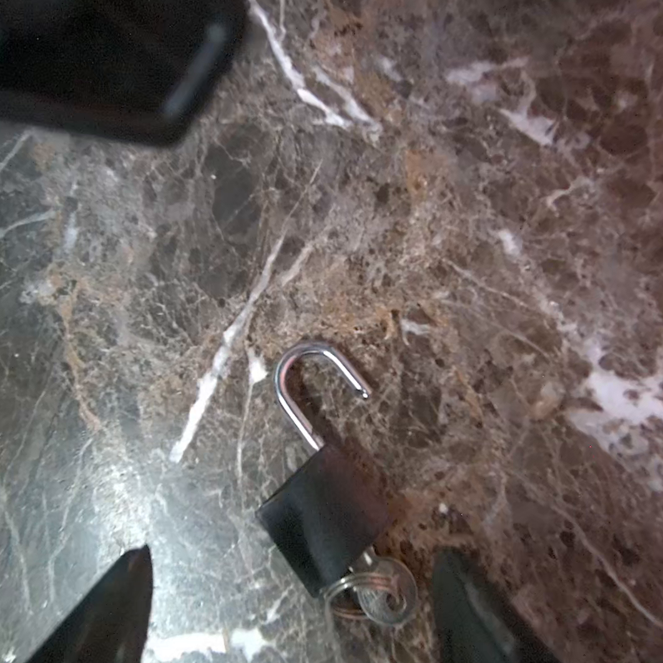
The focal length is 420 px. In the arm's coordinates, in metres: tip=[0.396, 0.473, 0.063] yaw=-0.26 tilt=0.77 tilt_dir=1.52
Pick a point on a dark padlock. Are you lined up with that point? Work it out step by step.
Dark padlock: pixel (324, 519)
Going straight down, the gripper lands at: (306, 542)
Error right in the picture ≈ 0.006 m
Error up in the picture ≈ 0.006 m
Picture right, in the arm's axes = (cos(yaw), sin(yaw)) = (cos(-0.26), sin(-0.26)) = (0.966, -0.257)
Picture up, in the arm's axes = (-sin(yaw), cos(yaw)) = (0.257, 0.966)
Move = error right × picture right + error up × picture up = 0.006 × (0.966, -0.257) + 0.006 × (0.257, 0.966) = (0.007, 0.004) m
Target = tip + move = (0.396, 0.473) + (0.007, 0.004) = (0.403, 0.477) m
Distance to move = √(0.007² + 0.004²) = 0.008 m
Lined up (within 0.02 m)? 0.008 < 0.02, so yes
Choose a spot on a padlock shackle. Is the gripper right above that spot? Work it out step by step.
Padlock shackle: pixel (312, 347)
Going straight down, the gripper lands at: (306, 542)
Error right in the picture ≈ 0.003 m
Error up in the picture ≈ 0.057 m
Picture right, in the arm's axes = (cos(yaw), sin(yaw)) = (cos(-0.26), sin(-0.26)) = (0.966, -0.257)
Picture up, in the arm's axes = (-sin(yaw), cos(yaw)) = (0.257, 0.966)
Move = error right × picture right + error up × picture up = 0.003 × (0.966, -0.257) + 0.057 × (0.257, 0.966) = (0.018, 0.054) m
Target = tip + move = (0.396, 0.473) + (0.018, 0.054) = (0.414, 0.527) m
Distance to move = √(0.018² + 0.054²) = 0.057 m
Lined up (within 0.02 m)? 0.057 ≥ 0.02, so no
